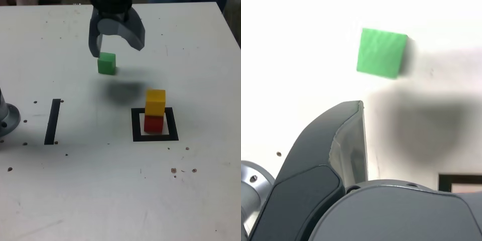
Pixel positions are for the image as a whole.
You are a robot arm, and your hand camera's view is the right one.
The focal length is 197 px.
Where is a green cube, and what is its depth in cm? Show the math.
Pixel: (381, 52)
Opposite edges: (377, 75), (384, 31)
Size in pixels = √((384 − 377)² + (75 − 31)²) = 45 px
Actual size ≈ 3.7 cm
Depth = focal length × actual size / size in pixels = 197 × 3.7 / 45 = 16.2 cm
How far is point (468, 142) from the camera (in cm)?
23.3
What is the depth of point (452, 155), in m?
0.24
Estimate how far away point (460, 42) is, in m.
0.19
